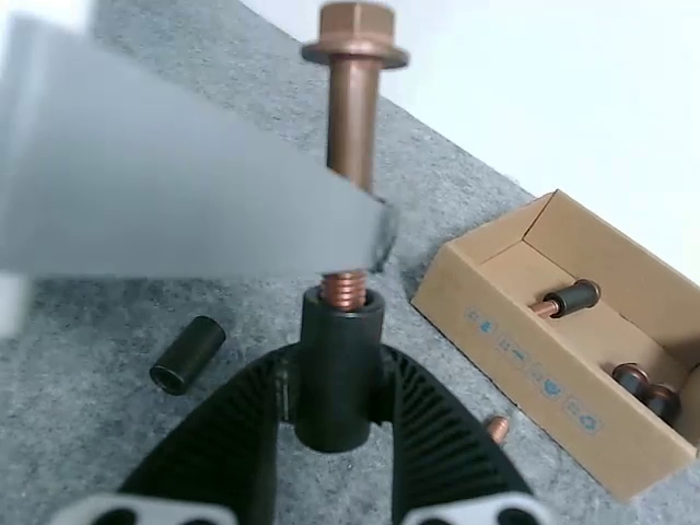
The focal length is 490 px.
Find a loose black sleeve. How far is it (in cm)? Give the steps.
Location: (188, 352)
Opposite edges: (162, 388), (214, 321)
Size in the image = √((214 - 162)² + (388 - 321)²) = 85 px
Actual size ≈ 3.7 cm
Distance = focal length · actual size / size in the image = 490 · 3.7 / 85 = 21.3 cm
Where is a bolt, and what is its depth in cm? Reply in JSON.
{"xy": [352, 104], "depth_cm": 9.4}
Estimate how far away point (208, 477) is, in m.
0.078
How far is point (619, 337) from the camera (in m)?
0.341
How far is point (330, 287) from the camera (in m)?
0.104
